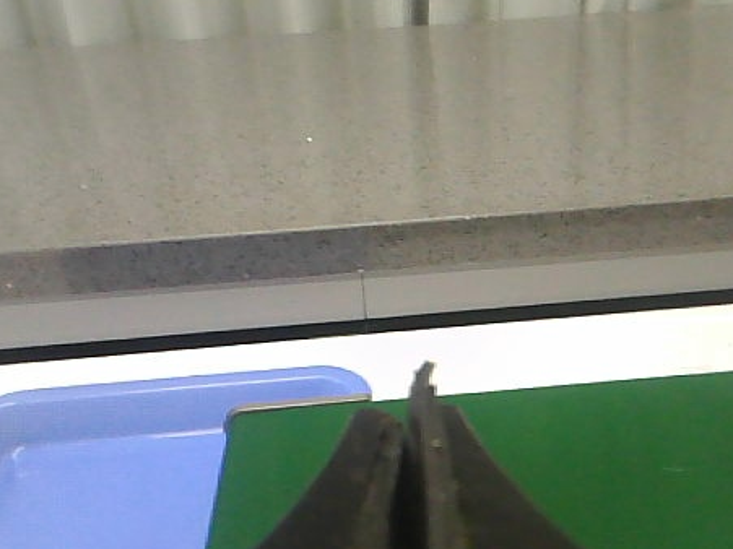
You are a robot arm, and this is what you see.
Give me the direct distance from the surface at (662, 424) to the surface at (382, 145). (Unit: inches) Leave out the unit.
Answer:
15.5
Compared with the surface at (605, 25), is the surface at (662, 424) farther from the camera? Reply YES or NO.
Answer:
NO
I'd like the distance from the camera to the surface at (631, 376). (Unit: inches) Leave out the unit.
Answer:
21.6
